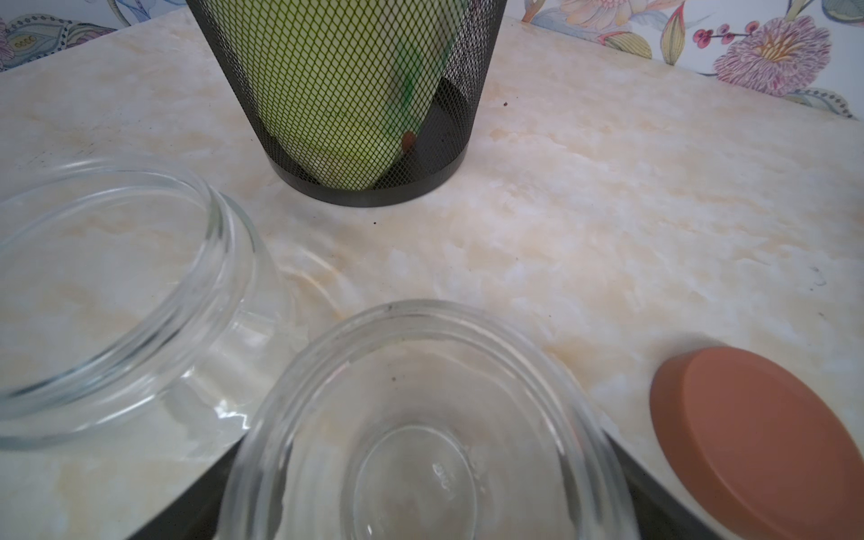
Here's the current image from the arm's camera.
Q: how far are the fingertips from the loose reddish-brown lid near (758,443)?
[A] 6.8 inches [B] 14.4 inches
A
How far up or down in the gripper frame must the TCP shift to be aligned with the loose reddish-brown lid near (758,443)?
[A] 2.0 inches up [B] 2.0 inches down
B
